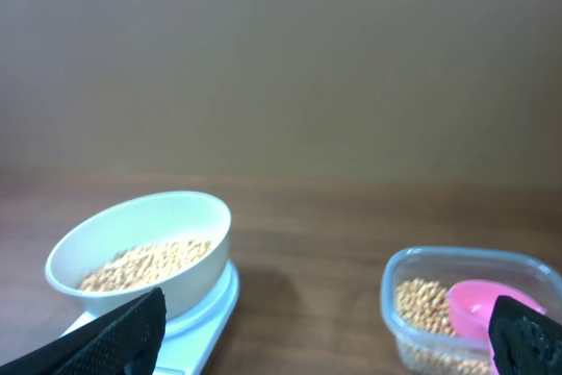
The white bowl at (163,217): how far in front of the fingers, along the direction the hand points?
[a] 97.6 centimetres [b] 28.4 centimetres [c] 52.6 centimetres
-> b
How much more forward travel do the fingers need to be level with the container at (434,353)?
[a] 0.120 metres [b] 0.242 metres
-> a
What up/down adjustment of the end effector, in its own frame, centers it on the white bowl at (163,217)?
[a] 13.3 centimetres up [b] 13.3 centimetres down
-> b
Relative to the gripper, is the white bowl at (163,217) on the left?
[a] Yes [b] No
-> a
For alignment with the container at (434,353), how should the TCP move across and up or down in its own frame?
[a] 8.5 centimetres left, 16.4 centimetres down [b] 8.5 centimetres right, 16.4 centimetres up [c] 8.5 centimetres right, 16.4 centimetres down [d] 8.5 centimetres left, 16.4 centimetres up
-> c
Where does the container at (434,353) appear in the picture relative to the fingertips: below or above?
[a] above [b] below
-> b
